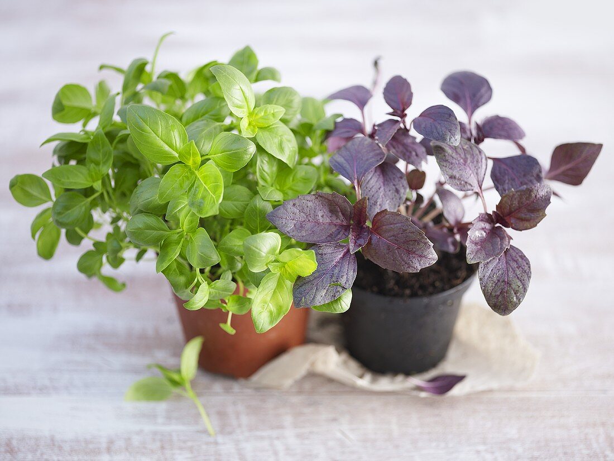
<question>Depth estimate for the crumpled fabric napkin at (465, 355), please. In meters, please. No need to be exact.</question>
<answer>About 0.88 meters</answer>
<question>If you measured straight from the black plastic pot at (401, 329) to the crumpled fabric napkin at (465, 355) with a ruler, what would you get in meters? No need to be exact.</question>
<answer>About 0.09 meters</answer>
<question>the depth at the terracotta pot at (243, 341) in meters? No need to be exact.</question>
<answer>About 0.82 meters</answer>
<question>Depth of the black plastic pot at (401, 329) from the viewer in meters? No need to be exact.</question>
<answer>About 0.81 meters</answer>
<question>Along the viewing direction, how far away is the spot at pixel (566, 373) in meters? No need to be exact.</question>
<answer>About 0.86 meters</answer>
